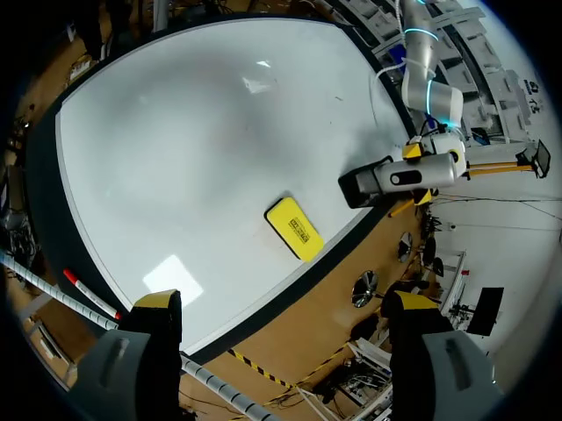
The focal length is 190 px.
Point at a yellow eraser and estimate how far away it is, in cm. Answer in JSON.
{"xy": [285, 217], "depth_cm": 28.5}
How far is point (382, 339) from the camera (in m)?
1.777
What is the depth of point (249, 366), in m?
1.066
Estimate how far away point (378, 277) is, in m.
1.620
